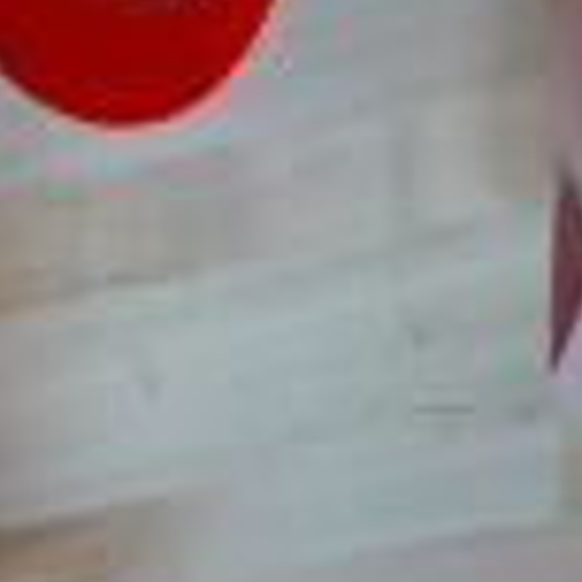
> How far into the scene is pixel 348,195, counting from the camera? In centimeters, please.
approx. 33.9 cm
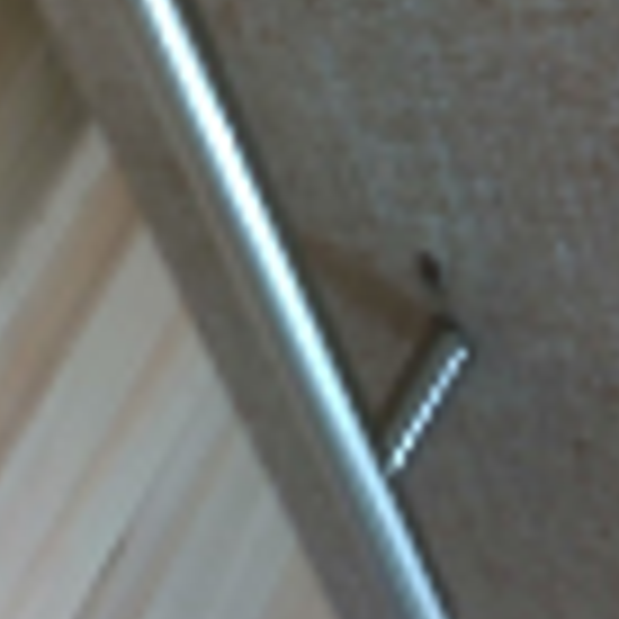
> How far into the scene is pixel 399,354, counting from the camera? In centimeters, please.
approx. 24.2 cm
